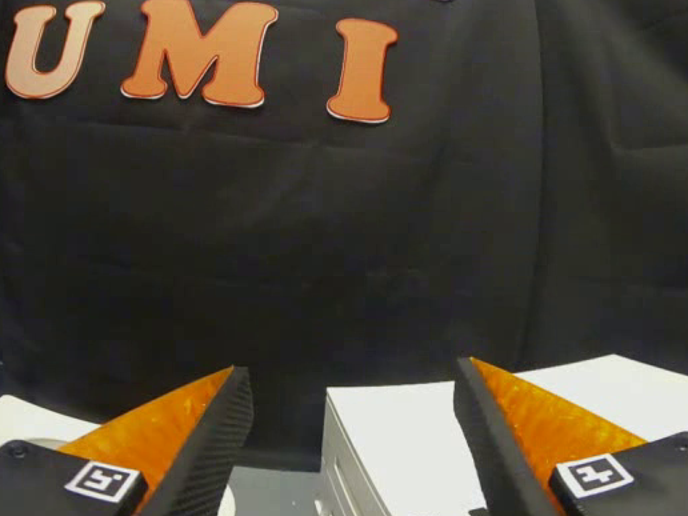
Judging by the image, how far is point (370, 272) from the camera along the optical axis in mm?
1163

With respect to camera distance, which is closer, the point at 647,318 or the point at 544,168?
the point at 647,318

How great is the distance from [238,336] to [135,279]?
34.2cm

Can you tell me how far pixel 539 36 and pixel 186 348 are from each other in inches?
59.92

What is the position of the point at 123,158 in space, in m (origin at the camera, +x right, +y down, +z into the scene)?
(-0.607, -0.287, 1.033)

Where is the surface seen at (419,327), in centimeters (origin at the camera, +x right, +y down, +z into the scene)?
(21.3, 23.4, 121.6)

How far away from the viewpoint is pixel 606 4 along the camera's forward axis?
781 millimetres

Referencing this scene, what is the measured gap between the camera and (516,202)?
1.16m

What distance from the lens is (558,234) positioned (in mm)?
1123

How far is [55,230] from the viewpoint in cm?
107.1

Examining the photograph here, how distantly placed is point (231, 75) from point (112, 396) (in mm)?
1203

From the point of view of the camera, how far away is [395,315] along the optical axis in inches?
47.25

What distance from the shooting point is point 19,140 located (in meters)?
0.99

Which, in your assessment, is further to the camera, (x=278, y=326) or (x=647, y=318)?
(x=278, y=326)

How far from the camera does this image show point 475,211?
115.6cm

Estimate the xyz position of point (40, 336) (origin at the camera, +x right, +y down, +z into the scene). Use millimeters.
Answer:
(-1011, 360, 1159)

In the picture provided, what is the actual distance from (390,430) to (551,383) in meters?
0.31

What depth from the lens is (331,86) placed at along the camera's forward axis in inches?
40.80

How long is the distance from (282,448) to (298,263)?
0.73 metres

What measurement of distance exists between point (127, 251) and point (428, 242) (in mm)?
838
